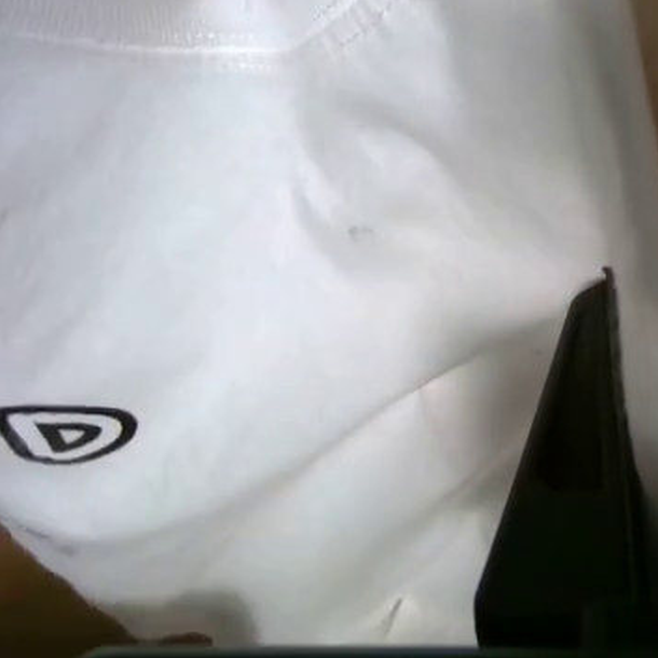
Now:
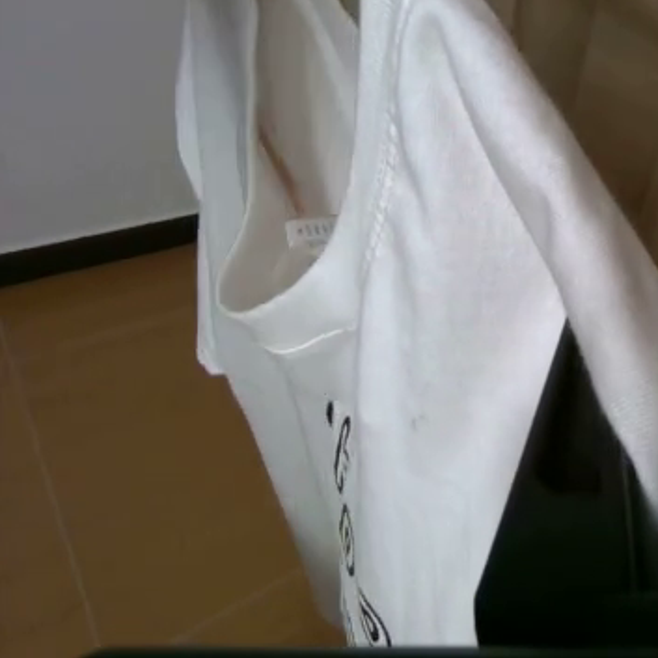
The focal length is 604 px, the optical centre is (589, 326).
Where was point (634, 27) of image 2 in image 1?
out of view
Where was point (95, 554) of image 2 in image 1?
out of view
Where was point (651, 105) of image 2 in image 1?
out of view
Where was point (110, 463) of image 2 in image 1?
out of view
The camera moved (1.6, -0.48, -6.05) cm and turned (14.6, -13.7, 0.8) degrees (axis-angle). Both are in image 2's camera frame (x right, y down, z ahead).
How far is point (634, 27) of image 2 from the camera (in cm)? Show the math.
Match in image 1: out of view, so can't triangulate
Depth ~ 65.4 cm
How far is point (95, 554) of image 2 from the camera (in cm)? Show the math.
Match in image 1: out of view, so can't triangulate
Depth ~ 107.5 cm
